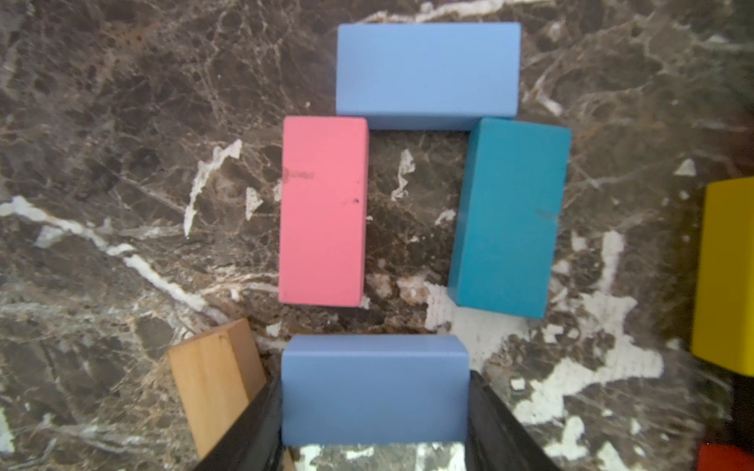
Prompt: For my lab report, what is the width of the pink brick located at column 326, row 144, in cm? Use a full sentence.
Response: The width across the pink brick located at column 326, row 144 works out to 2.9 centimetres.

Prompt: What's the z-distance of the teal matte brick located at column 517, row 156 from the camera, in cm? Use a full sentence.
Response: The camera sees the teal matte brick located at column 517, row 156 at a depth of 8.7 centimetres.

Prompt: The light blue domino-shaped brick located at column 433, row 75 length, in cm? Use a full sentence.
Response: The real-world length of the light blue domino-shaped brick located at column 433, row 75 comes to approximately 6.0 centimetres.

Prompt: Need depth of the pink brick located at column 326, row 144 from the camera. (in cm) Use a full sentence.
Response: The pink brick located at column 326, row 144 is at a depth of 9.0 centimetres.

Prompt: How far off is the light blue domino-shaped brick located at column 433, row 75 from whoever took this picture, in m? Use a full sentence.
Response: The range from the camera to the light blue domino-shaped brick located at column 433, row 75 is 0.088 metres.

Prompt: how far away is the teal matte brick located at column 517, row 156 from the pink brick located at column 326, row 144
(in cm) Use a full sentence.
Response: The 3D distance between the pink brick located at column 326, row 144 and the teal matte brick located at column 517, row 156 comes to 6.4 centimetres.

